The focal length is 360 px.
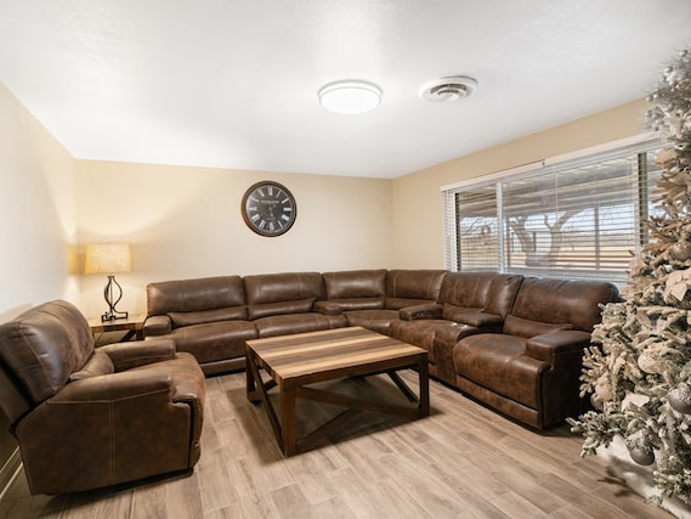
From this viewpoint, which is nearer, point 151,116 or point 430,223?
point 151,116

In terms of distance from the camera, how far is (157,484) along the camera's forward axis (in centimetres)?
202

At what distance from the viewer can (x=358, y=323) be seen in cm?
415

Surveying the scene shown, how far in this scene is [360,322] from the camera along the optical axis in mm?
4156

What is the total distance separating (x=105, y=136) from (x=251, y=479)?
314 cm

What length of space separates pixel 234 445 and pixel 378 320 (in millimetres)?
2136

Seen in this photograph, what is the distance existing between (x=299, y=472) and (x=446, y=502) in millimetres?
822

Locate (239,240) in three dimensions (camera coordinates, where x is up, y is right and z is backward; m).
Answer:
(0.25, -1.38, -4.78)

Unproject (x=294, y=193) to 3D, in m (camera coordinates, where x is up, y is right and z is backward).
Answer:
(0.91, -0.70, -5.04)

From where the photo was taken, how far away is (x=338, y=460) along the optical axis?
2.17 m

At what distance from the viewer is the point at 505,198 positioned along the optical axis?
382cm

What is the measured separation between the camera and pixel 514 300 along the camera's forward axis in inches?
131

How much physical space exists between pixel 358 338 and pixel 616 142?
8.49 feet

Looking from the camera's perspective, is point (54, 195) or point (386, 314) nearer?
point (54, 195)

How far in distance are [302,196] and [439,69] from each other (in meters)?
3.16

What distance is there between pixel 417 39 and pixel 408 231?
3612mm

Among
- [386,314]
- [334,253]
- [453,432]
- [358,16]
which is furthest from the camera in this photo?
[334,253]

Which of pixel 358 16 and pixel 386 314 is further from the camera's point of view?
pixel 386 314

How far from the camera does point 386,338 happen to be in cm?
304

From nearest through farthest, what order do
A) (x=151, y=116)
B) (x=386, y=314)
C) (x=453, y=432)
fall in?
(x=453, y=432), (x=151, y=116), (x=386, y=314)

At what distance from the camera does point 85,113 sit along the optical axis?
281 cm

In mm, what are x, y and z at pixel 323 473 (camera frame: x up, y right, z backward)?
(-1212, -120, -2041)

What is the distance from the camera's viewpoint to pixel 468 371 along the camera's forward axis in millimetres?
2831
